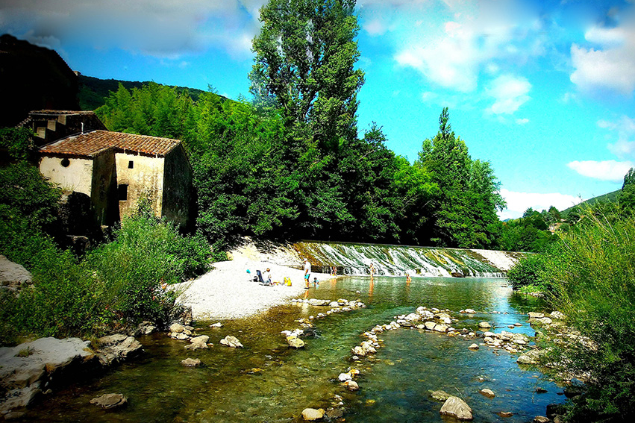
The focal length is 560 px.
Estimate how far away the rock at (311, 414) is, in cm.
777.1
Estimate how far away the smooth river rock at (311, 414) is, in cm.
777.1
